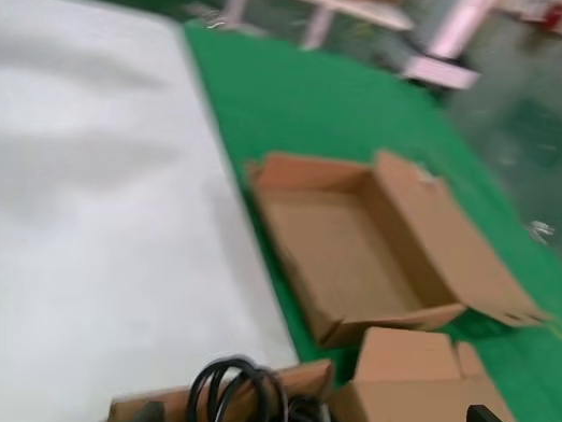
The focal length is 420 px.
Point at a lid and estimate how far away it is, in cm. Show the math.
Position in the image: (456, 247)
Endpoints: (383, 152), (516, 325)
Span in the image = sqrt((516 - 383)^2 + (325 - 152)^2) = 218 px
Physical span: about 30.7 cm
Distance = focal length * physical span / span in the image = 420 * 30.7 / 218 = 59.1 cm
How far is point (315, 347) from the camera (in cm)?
42.8
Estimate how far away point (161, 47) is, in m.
0.735
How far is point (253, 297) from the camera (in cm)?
44.3
